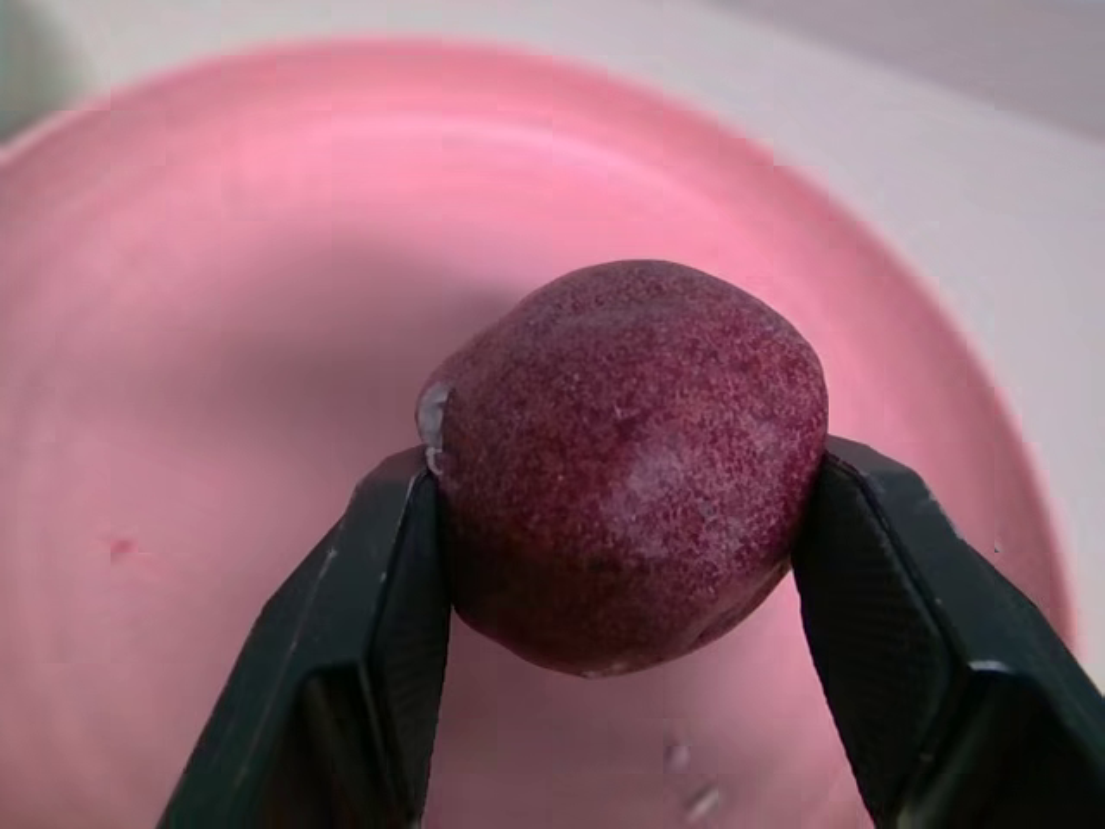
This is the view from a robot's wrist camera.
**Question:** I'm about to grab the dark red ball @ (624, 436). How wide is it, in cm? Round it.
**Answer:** 5

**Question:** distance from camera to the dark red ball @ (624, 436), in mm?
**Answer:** 74

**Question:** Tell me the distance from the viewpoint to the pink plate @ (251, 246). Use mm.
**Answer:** 143

